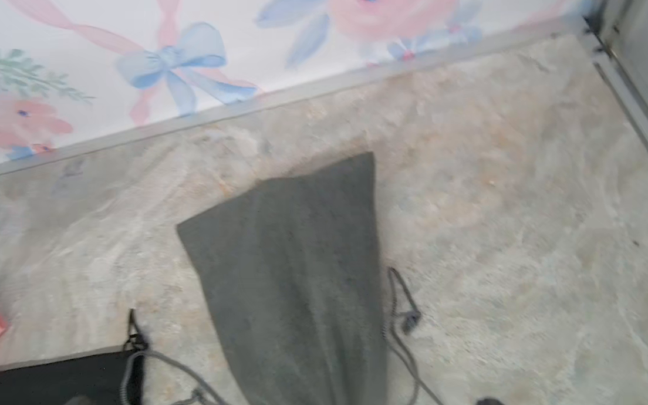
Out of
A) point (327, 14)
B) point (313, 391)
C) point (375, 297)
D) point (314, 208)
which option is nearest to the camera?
point (313, 391)

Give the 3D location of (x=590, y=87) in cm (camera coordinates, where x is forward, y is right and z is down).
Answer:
(45.4, 28.7, -11.7)

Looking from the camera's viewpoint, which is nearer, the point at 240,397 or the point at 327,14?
the point at 240,397

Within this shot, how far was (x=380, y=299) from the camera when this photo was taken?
13.51 inches

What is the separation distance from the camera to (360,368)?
1.014 ft

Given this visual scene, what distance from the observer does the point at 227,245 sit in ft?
1.25

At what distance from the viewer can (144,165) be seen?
0.52 m

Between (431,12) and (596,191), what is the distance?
234mm

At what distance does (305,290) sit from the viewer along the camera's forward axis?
32.8cm

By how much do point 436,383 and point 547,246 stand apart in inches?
6.17

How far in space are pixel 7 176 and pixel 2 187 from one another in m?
0.02

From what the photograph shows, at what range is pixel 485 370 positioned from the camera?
343 millimetres

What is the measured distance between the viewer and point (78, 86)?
1.494 ft

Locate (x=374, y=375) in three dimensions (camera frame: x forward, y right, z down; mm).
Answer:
(315, 38, 126)

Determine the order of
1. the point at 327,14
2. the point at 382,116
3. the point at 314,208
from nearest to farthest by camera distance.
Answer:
the point at 314,208, the point at 327,14, the point at 382,116

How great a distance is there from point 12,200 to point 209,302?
0.40 m

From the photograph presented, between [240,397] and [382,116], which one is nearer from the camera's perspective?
[240,397]

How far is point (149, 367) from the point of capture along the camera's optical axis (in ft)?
1.28

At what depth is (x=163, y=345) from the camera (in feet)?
1.31

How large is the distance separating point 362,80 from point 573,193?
25.3 centimetres

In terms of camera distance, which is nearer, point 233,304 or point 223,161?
point 233,304

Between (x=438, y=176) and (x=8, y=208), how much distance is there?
58.9 centimetres

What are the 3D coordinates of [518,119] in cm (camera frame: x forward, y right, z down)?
(45.1, 21.0, -8.5)
